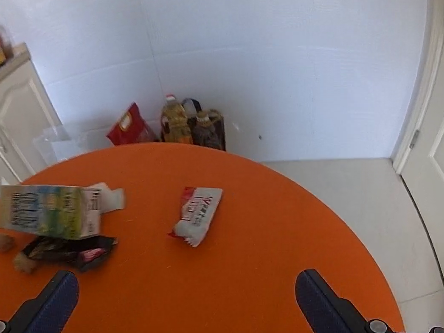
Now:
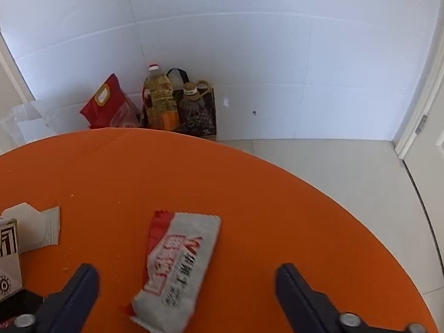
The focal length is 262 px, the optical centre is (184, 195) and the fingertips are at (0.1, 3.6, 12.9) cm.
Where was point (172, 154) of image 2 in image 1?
[194, 156]
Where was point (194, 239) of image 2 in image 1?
[208, 198]
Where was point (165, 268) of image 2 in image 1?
[193, 209]
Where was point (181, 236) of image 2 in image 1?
[200, 197]
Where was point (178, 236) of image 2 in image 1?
[199, 197]
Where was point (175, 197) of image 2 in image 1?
[198, 183]
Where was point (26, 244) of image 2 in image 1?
[103, 207]
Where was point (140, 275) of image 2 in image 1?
[178, 218]
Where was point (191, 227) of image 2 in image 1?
[206, 193]
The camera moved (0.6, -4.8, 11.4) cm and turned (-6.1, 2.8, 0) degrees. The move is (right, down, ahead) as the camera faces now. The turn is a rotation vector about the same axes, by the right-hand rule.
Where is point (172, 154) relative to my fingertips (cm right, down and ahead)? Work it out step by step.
Same point in image 1: (194, 156)
Lens distortion: small
Corrected for the turn = (194, 156) rotated by (6.1, -2.8, 0) degrees = (181, 127)
Disparity in y = 127 - 154 = -27 px
Pixels from centre = 127 - 195 = -68 px
Depth = (focal length · move down - pixels from centre · move ahead) / disparity = (262 · (-4.8) - (-68) · 11.4) / (-27) = (-1257.6 - (-775.2)) / (-27) = -482.4 / (-27) = 17.9 cm
Right of the camera = (x - centre x) · depth / focal length = (172 - 184) · 17.9 / 262 = -0.8 cm
Down from the camera = (y - centre y) · depth / focal length = (154 - 195) · 17.9 / 262 = -2.8 cm
Offset = (right, down, depth) - fingertips = (-0.8, -2.8, 17.9) - (0.1, 3.6, 12.9) = (-0.9, -6.4, 5.0) cm
Would closing now pinch that exact spot? no
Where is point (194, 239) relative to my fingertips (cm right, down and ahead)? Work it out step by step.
Same point in image 1: (208, 198)
Lens distortion: small
Corrected for the turn = (208, 198) rotated by (6.1, -2.8, 0) degrees = (195, 170)
Disparity in y = 170 - 239 = -69 px
Pixels from centre = 170 - 195 = -25 px
Depth = (focal length · move down - pixels from centre · move ahead) / disparity = (262 · (-4.8) - (-25) · 11.4) / (-69) = (-1257.6 - (-285)) / (-69) = -972.6 / (-69) = 14.1 cm
Right of the camera = (x - centre x) · depth / focal length = (194 - 184) · 14.1 / 262 = 0.5 cm
Down from the camera = (y - centre y) · depth / focal length = (239 - 195) · 14.1 / 262 = 2.4 cm
Offset = (right, down, depth) - fingertips = (0.5, 2.4, 14.1) - (0.1, 3.6, 12.9) = (0.4, -1.2, 1.2) cm
Would closing now pinch that exact spot? maybe
